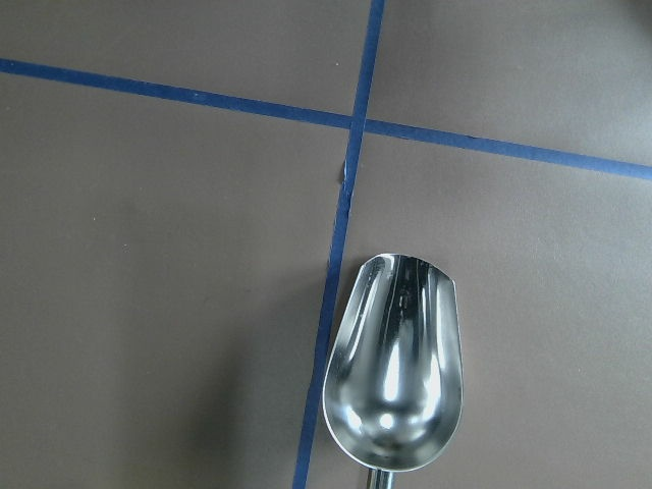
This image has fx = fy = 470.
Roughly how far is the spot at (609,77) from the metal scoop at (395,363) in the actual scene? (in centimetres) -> 27.4 cm
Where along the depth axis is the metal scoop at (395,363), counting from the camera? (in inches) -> 13.4 in
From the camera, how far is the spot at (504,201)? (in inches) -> 14.3 in
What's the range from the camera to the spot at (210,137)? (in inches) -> 13.9 in
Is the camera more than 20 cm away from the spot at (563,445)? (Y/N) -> Y
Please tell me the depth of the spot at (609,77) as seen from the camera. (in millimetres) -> 362 mm
